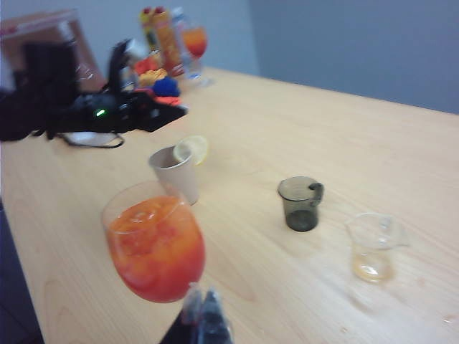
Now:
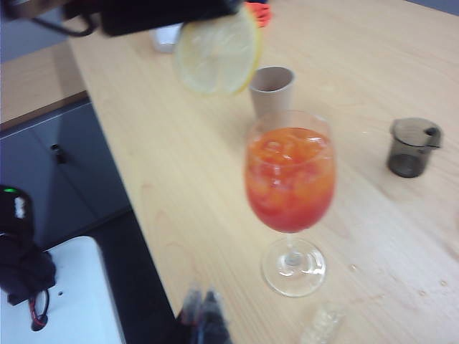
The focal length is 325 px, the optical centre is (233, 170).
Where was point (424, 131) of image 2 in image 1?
[308, 187]
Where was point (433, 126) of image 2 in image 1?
[315, 182]
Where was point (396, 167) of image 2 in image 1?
[294, 223]
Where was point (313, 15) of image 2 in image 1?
[220, 102]
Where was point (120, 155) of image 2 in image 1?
[25, 254]
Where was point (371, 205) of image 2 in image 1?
[274, 263]
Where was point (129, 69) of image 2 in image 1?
[45, 166]
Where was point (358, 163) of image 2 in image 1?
[262, 224]
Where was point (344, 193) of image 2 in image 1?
[250, 255]
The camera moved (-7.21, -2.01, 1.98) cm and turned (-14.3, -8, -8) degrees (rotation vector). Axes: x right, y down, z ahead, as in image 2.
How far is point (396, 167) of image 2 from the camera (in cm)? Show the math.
In image 1: (294, 223)
Lens distortion: small
With the camera's turn undone = (294, 223) rotated by (14.3, 8, 8) degrees = (339, 153)
Parallax in x = 339 - 396 = -57 px
Pixels from centre = 339 - 233 = 106 px
Depth = (focal length * move right - pixels from centre * move ahead) / parallax = (325 * (-7.21) - 106 * 1.98) / (-57) = (-2343.25 - 209.88) / (-57) = -2553.13 / (-57) = 44.8 cm
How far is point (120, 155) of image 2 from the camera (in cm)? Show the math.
In image 1: (25, 254)
Lens distortion: small
With the camera's turn undone = (25, 254) rotated by (14.3, 8, 8) degrees = (84, 144)
Parallax in x = 84 - 120 = -36 px
Pixels from centre = 84 - 233 = -149 px
Depth = (focal length * move right - pixels from centre * move ahead) / parallax = (325 * (-7.21) - (-149) * 1.98) / (-36) = (-2343.25 - (-295.02)) / (-36) = -2048.23 / (-36) = 56.9 cm
